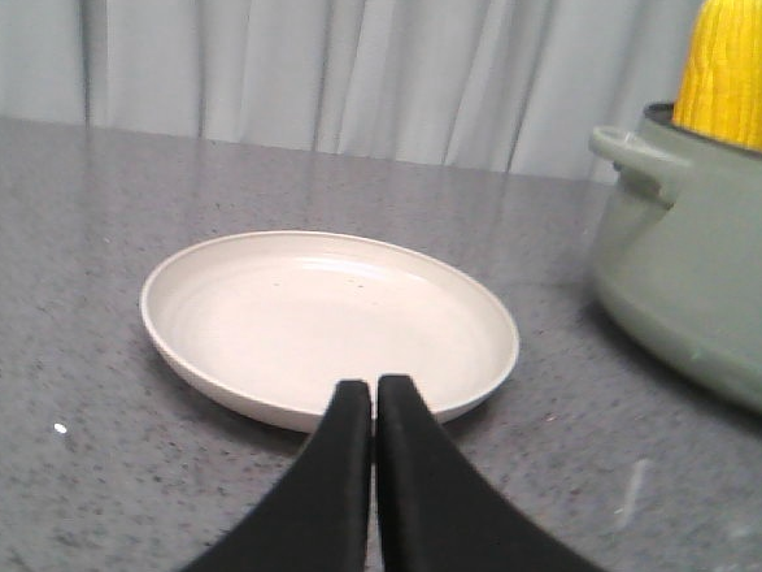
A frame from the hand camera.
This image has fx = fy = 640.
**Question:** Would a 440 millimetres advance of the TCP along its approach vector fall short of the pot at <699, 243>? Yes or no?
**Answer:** no

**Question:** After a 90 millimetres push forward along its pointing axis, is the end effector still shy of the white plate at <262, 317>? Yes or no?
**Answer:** yes

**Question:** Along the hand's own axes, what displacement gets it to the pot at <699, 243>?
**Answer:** 178 millimetres to the right / 41 millimetres down / 215 millimetres forward

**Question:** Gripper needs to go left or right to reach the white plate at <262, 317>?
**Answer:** left

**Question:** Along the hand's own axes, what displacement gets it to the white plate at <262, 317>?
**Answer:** 53 millimetres to the left / 80 millimetres down / 209 millimetres forward

